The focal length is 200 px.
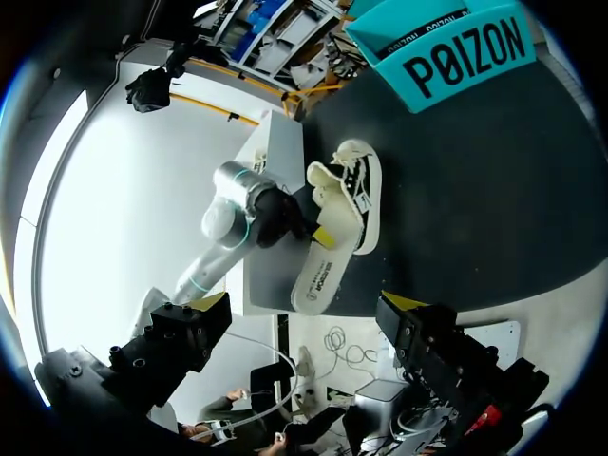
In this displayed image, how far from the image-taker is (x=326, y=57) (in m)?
1.623

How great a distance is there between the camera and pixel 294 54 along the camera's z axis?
1.746 meters

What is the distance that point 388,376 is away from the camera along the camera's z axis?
816 millimetres

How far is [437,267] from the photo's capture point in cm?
27.2

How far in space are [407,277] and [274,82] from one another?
2.502 metres

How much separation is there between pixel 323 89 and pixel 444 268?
2.226m

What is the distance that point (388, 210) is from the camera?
37.1 centimetres

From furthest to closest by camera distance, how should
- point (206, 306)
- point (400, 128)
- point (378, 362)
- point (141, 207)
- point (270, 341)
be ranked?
point (270, 341)
point (141, 207)
point (378, 362)
point (400, 128)
point (206, 306)

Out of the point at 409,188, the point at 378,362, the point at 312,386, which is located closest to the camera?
the point at 409,188

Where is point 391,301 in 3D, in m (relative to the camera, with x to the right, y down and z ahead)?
(0.045, 0.039, 0.092)

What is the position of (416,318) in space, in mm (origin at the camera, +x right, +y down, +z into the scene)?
(46, 38, 67)

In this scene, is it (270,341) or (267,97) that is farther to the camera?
(267,97)

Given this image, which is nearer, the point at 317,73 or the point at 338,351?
the point at 338,351

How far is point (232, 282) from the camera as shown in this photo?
53.99 inches

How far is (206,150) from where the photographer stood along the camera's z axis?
1.647 metres

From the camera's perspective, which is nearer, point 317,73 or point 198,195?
point 198,195

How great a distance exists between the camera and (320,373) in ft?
4.365

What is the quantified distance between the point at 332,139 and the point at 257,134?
342 mm

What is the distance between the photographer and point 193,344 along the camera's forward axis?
0.068 metres

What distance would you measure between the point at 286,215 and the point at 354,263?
17.7cm

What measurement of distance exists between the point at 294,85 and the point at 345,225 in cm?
264.3

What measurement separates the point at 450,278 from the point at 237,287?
1.283 metres

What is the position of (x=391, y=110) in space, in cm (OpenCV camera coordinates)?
(20.5, -27.3, 38.9)
